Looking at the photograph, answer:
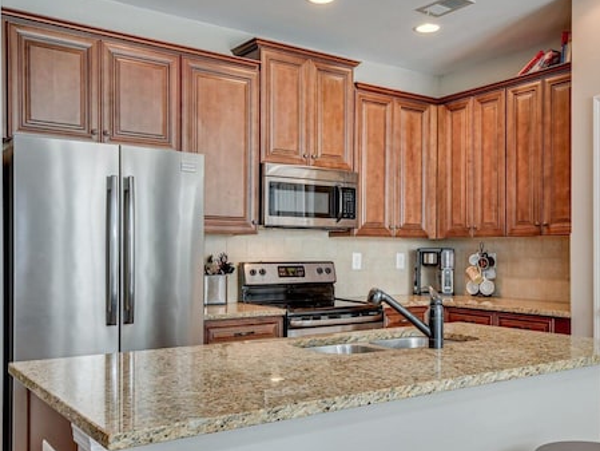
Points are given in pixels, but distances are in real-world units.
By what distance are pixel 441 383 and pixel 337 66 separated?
10.1ft

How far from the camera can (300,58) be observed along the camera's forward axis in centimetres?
413

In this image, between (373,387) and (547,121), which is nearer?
(373,387)

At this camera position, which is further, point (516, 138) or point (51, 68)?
point (516, 138)

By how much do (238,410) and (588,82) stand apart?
3.01 metres

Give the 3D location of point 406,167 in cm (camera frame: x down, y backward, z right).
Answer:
(-43, -466, 80)

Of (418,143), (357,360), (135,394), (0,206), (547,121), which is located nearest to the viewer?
(135,394)

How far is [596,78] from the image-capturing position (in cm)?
339

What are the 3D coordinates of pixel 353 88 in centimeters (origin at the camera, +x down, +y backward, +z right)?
(-95, -439, 38)

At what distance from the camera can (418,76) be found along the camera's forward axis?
5.18m

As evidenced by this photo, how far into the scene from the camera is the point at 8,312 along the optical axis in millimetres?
2927

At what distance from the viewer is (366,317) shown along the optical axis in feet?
13.2

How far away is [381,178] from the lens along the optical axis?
455 cm

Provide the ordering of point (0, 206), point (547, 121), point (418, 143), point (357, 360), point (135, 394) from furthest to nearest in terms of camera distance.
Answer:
point (418, 143)
point (547, 121)
point (0, 206)
point (357, 360)
point (135, 394)

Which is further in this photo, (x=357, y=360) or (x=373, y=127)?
(x=373, y=127)

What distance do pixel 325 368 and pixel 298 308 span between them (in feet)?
7.04

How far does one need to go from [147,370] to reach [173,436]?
1.90ft

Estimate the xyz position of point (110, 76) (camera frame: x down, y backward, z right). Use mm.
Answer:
(-802, -3506, -1023)

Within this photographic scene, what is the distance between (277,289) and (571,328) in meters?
1.92

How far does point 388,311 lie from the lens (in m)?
4.21

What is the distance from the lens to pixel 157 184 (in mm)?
3214

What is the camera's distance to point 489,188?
4.34m

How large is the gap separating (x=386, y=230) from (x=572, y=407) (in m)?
2.48
